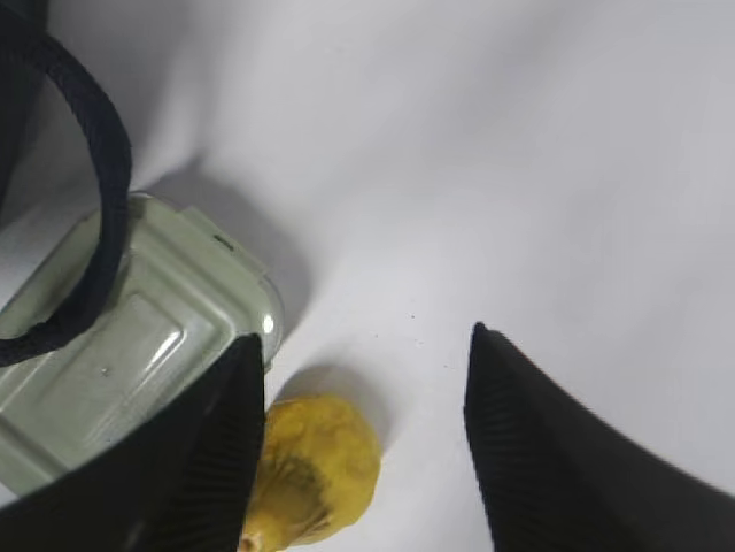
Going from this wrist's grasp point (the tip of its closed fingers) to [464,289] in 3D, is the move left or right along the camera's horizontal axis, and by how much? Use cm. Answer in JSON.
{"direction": "right", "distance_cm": 5.2}

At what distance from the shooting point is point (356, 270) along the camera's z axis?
0.304 meters

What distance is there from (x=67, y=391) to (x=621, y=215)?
28.3 cm

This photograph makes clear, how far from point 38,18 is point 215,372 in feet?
0.928

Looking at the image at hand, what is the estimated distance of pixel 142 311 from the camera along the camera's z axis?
0.802 ft

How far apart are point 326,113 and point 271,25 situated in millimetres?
53

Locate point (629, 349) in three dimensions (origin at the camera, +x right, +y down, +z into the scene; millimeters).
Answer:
(141, 51, 309)

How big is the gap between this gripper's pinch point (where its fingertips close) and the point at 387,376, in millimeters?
192

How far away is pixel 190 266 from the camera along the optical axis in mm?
244

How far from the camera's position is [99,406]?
0.808ft

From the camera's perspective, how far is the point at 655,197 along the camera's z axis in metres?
0.303

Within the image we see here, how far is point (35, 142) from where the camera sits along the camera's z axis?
0.980ft

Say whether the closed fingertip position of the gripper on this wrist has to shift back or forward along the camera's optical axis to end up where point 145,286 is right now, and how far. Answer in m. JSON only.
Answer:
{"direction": "forward", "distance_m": 0.122}

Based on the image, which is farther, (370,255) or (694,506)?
(370,255)

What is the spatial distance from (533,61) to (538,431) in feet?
0.846

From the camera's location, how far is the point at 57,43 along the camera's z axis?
271 millimetres

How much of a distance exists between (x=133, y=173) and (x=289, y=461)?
0.169 metres

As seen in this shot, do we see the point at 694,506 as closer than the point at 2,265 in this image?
Yes

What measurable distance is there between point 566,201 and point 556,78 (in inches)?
2.55

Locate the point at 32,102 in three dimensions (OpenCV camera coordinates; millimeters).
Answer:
(-176, -79, 297)

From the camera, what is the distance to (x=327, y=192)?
0.301m

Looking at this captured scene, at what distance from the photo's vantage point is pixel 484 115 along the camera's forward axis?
0.982 feet

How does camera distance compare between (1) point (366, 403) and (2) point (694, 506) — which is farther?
(1) point (366, 403)

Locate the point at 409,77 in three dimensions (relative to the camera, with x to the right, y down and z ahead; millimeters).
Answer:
(21, -93, 297)

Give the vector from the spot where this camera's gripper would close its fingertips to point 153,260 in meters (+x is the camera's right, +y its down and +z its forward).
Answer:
(-0.092, -0.023, 0.121)
